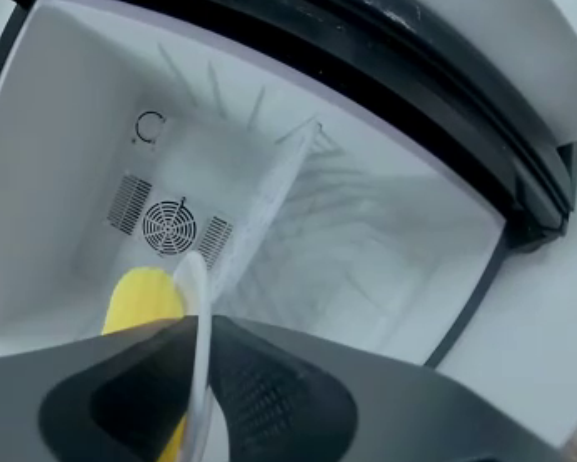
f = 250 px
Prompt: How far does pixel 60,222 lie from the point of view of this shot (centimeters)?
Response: ~24.4 centimeters

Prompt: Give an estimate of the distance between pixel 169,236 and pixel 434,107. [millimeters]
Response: ~331 millimeters

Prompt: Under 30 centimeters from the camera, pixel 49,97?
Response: Yes

